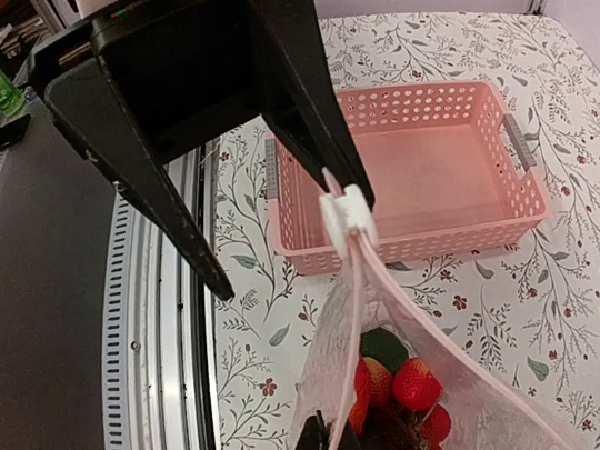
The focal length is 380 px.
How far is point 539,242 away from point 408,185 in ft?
0.602

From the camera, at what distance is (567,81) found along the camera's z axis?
521 mm

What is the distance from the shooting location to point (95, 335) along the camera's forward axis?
42.4 centimetres

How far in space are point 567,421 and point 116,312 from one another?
552mm

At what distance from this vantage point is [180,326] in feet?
1.367

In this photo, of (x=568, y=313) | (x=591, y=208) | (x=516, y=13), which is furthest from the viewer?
(x=516, y=13)

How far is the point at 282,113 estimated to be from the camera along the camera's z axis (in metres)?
0.142

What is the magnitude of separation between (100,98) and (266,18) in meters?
0.054

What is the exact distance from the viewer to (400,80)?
55.3 centimetres

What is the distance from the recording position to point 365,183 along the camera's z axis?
10.3cm

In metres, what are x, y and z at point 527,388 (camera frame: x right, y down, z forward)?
(0.243, 0.176, 0.329)

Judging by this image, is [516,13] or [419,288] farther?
[516,13]

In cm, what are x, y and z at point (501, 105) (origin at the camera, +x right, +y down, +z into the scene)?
(24.7, -15.0, 40.5)

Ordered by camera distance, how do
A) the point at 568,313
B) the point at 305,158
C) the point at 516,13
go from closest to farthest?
the point at 305,158 → the point at 568,313 → the point at 516,13

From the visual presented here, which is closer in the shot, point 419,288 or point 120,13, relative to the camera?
point 120,13

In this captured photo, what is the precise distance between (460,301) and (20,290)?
617 millimetres

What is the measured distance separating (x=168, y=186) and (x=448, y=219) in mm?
398

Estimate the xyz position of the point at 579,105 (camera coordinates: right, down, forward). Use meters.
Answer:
(0.466, -0.207, 0.493)

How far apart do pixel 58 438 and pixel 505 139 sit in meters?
0.723

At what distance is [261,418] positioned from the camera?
359 mm

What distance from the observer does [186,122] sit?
0.143 m

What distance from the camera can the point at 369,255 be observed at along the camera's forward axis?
9.6 centimetres

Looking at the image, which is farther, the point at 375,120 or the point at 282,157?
the point at 375,120
